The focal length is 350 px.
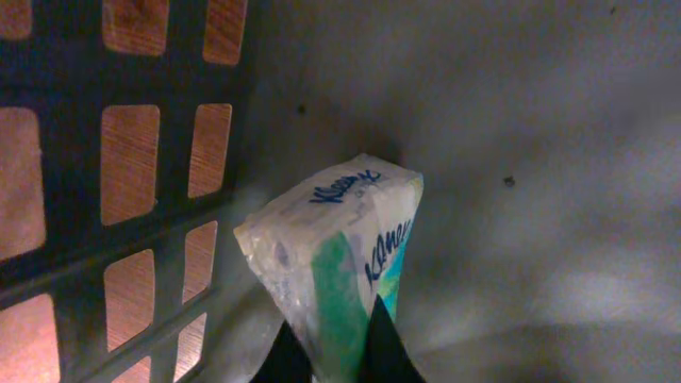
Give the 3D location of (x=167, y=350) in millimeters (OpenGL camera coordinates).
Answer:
(-55, -50, -107)

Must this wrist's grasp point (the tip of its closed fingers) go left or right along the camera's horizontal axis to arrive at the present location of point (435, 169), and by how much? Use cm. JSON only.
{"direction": "right", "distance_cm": 2.9}

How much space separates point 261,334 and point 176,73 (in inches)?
4.07

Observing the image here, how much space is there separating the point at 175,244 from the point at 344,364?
0.197ft

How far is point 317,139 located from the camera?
110 mm

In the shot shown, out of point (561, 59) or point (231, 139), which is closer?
point (561, 59)

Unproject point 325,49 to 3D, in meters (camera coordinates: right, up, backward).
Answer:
(-0.005, 0.042, -0.102)

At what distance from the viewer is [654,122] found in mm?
82

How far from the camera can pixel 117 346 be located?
0.284ft

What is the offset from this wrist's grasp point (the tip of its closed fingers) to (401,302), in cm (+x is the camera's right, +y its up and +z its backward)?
(2.1, -0.4, -2.3)

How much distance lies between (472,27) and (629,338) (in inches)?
3.87

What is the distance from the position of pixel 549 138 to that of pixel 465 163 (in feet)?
0.072

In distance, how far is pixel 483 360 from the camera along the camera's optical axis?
0.377 ft

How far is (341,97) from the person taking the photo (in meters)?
0.105

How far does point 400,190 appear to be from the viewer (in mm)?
91

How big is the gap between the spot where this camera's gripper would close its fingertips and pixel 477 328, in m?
0.049

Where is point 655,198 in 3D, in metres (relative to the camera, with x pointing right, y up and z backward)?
(0.079, -0.002, -0.086)

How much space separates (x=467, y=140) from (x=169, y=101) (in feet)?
0.254

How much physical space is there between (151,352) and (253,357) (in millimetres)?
52

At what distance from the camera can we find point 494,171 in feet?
0.318

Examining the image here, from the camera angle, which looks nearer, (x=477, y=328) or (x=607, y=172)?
(x=607, y=172)

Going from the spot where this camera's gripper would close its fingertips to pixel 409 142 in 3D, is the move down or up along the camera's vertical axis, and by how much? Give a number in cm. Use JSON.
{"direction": "up", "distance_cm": 4.9}

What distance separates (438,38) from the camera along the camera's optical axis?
0.092 meters

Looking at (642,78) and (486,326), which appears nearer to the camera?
(642,78)

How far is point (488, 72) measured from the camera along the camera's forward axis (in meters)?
0.090
